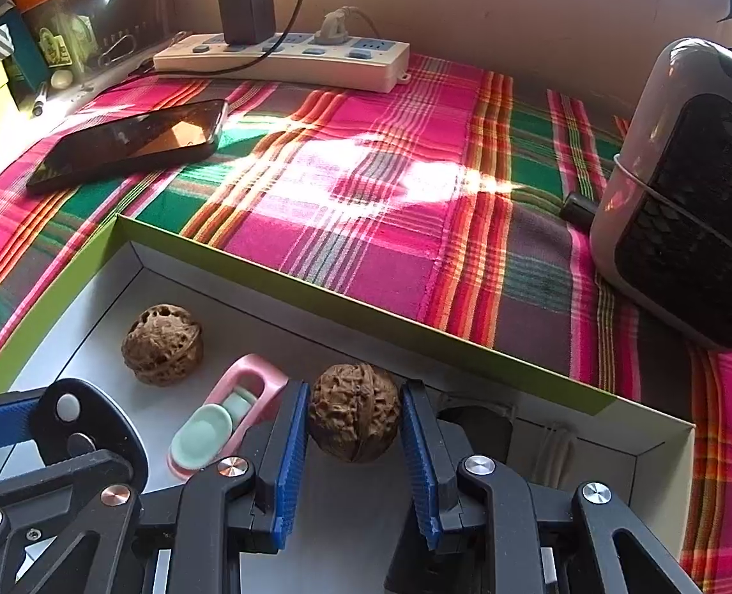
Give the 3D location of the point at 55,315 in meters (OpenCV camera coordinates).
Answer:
(-0.125, 0.008, 0.123)

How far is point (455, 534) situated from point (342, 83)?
0.312 m

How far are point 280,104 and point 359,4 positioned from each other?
0.217 m

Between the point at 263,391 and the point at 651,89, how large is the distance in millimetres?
188

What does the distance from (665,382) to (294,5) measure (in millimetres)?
512

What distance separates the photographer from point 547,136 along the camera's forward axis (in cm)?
26.4

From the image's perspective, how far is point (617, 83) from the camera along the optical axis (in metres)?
0.306

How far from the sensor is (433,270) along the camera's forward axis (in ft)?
0.574

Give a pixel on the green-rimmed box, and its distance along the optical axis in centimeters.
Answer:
[289,283], 12.6 centimeters

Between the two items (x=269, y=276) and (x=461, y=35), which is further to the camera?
(x=461, y=35)

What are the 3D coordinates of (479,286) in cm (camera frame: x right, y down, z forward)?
(5.1, -0.4, 17.1)

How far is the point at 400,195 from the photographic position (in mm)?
203

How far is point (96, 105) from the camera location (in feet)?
0.977

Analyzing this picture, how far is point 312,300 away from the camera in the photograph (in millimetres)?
127

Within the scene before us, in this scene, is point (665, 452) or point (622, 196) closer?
point (665, 452)

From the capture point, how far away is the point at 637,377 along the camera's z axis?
14.5cm

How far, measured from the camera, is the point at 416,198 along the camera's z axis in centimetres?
20.3

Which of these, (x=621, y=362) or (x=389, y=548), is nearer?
(x=389, y=548)
